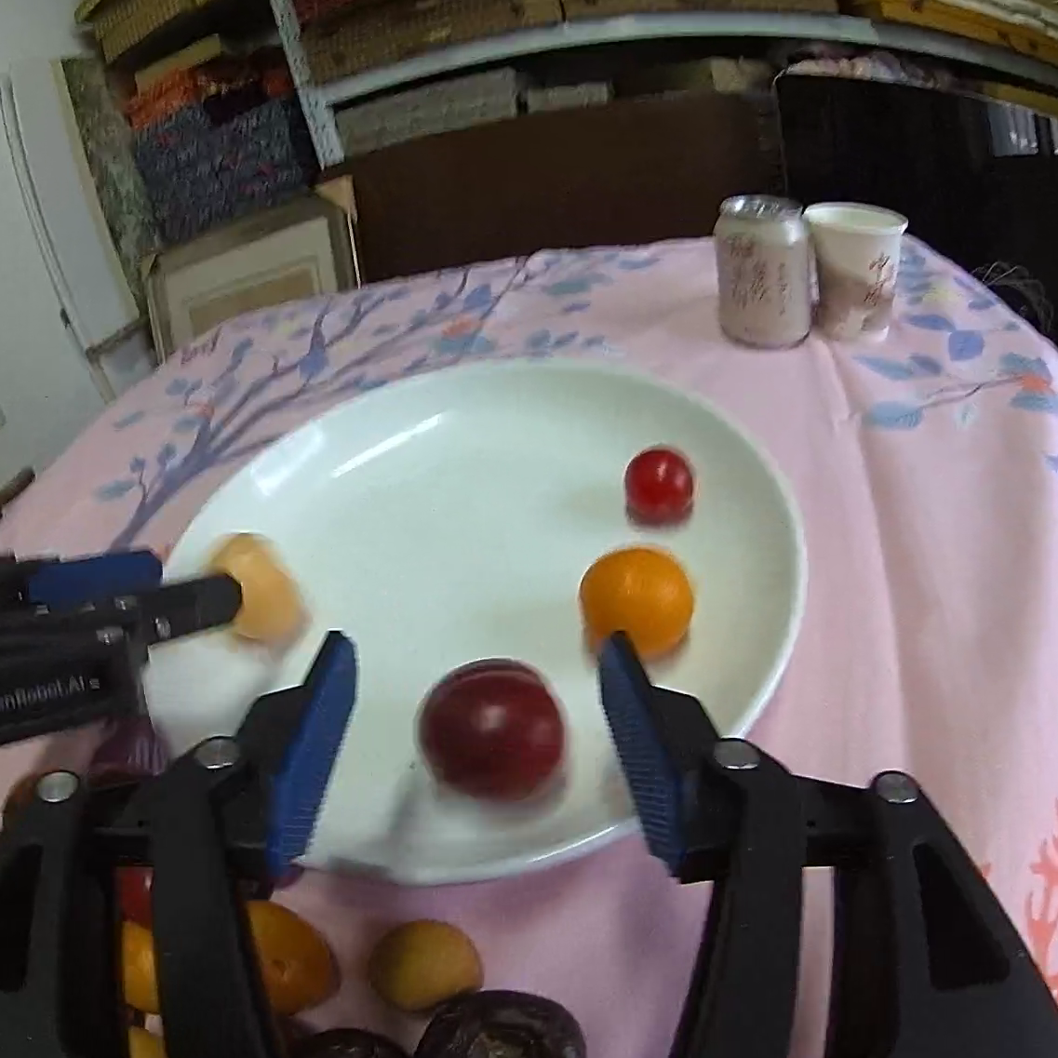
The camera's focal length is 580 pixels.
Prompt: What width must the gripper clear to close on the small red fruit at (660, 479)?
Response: roughly 0.028 metres

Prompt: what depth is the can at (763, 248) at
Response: roughly 0.292 metres

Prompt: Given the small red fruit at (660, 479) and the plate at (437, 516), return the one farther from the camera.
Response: the plate

